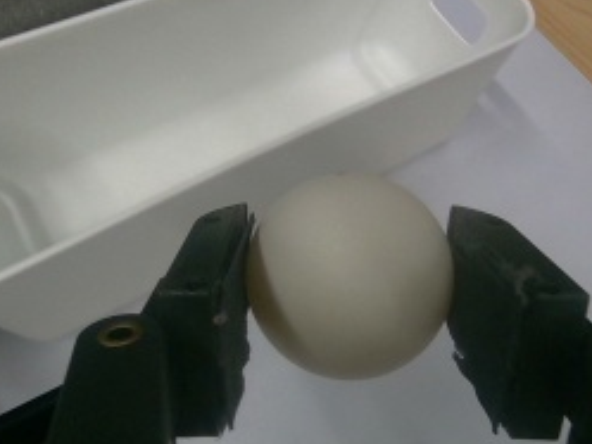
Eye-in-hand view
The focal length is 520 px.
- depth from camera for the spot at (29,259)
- About 16.8 cm
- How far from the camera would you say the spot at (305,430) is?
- About 24.2 cm
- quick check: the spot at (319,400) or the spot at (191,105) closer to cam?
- The spot at (319,400)
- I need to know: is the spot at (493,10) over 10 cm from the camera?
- Yes
